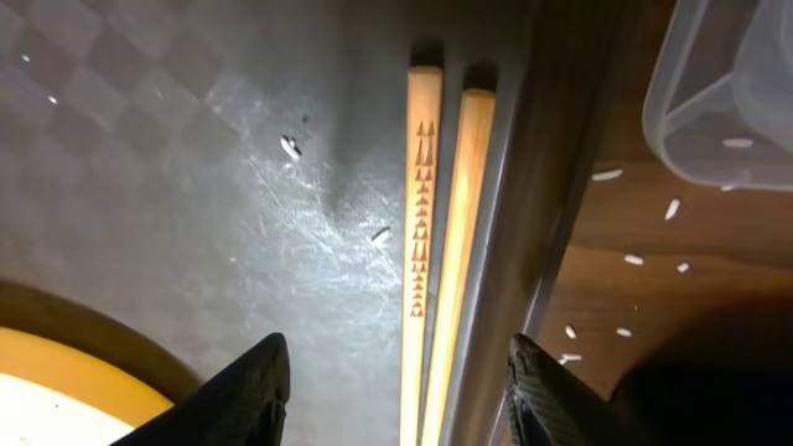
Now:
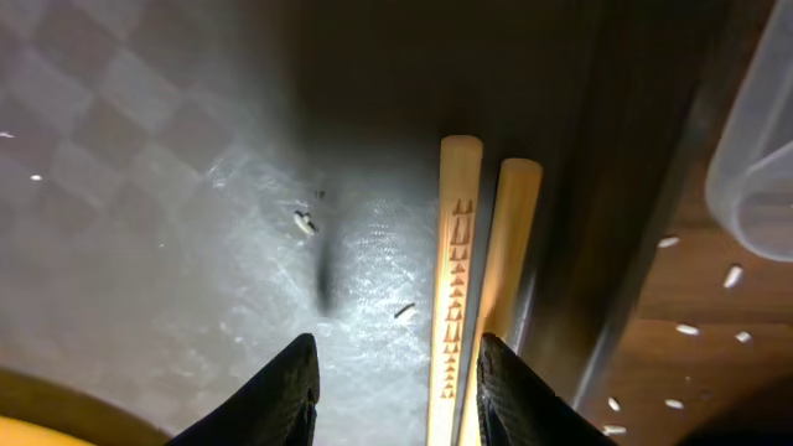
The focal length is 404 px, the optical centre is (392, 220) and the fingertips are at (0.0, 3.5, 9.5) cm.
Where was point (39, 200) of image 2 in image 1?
[54, 122]
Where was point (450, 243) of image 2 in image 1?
[415, 164]
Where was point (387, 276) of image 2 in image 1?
[364, 200]
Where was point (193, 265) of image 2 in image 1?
[193, 188]
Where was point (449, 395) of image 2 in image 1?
[418, 314]
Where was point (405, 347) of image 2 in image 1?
[381, 270]
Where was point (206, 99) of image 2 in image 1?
[203, 26]
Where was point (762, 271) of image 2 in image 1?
[700, 204]
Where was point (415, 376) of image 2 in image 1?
[390, 298]
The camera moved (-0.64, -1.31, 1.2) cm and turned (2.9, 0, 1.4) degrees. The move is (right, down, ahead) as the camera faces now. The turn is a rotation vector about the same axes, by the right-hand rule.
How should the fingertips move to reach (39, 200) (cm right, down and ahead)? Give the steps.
Match in image 1: (54, 122)
Lens distortion: small
Corrected for the turn = (54, 122) rotated by (-2.9, 0, -1.4) degrees = (55, 152)
Disparity in y = 152 − 200 = -48 px
Pixels from centre = 152 − 220 = -68 px
Depth = (focal length × move down − pixels from centre × move ahead) ÷ disparity = (404 × (-1.31) − (-68) × 1.2) ÷ (-48) = (-529.24 − (-81.6)) ÷ (-48) = -447.64 ÷ (-48) = 9.3 cm
Right of the camera ≈ -8.3 cm
Down from the camera ≈ -0.5 cm
Offset = (right, down, depth) − fingertips = (-8.3, -0.5, 9.3) − (0.0, 3.5, 9.5) = (-8.3, -4.0, -0.2) cm
Is that point where the fingertips would close? no
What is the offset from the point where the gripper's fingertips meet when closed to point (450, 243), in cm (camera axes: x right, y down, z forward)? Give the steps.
Match in image 1: (415, 164)
Lens distortion: small
Corrected for the turn = (415, 164) rotated by (-2.9, 0, -1.4) degrees = (414, 184)
Disparity in y = 184 − 243 = -59 px
Pixels from centre = 184 − 220 = -36 px
Depth = (focal length × move down − pixels from centre × move ahead) ÷ disparity = (404 × (-1.31) − (-36) × 1.2) ÷ (-59) = (-529.24 − (-43.2)) ÷ (-59) = -486.04 ÷ (-59) = 8.2 cm
Right of the camera = (x − centre x) × depth ÷ focal length = (450 − 392) × 8.2 ÷ 404 = 1.2 cm
Down from the camera = (y − centre y) × depth ÷ focal length = (243 − 220) × 8.2 ÷ 404 = 0.5 cm
Offset = (right, down, depth) − fingertips = (1.2, 0.5, 8.2) − (0.0, 3.5, 9.5) = (1.2, -3.0, -1.3) cm
Is that point where the fingertips would close? no
